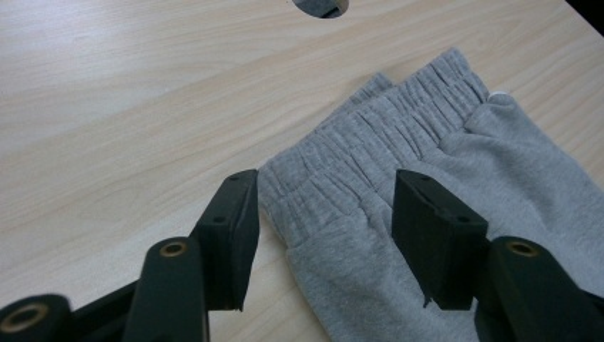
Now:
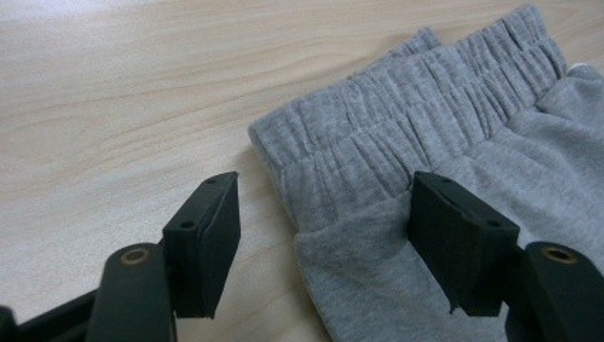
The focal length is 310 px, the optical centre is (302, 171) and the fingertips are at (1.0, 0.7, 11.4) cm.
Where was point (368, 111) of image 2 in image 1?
[321, 158]
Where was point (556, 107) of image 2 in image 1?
[477, 127]
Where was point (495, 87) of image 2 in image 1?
[428, 117]
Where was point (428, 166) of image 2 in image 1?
[371, 187]
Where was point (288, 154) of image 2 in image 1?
[270, 198]
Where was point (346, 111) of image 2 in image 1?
[304, 162]
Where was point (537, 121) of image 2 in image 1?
[461, 140]
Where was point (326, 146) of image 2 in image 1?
[293, 188]
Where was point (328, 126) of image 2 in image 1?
[293, 175]
